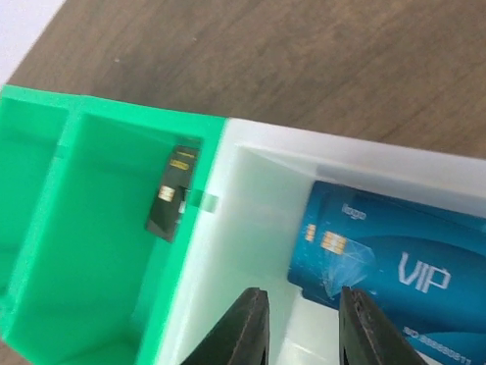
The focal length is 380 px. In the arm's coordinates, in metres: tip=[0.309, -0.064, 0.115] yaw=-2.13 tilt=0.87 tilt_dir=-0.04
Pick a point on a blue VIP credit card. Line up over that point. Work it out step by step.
Blue VIP credit card: pixel (438, 268)
Where the gripper would land: (402, 300)
Gap right in the image ~ 0.016 m
Gap up in the image ~ 0.014 m
Image right, in the arm's axes = (cos(yaw), sin(yaw)) = (cos(-2.13), sin(-2.13)) = (-0.531, -0.848)
Image up, in the arm's axes = (-sin(yaw), cos(yaw)) = (0.848, -0.531)
Move = gap right * image right + gap up * image up = 0.016 * (-0.531, -0.848) + 0.014 * (0.848, -0.531) = (0.003, -0.021) m
Goal = tip + move = (0.309, -0.064) + (0.003, -0.021) = (0.312, -0.085) m
Distance to move = sqrt(0.003**2 + (-0.021)**2) = 0.021 m
Lined up already (within 0.02 m)? 0.021 >= 0.02, so no
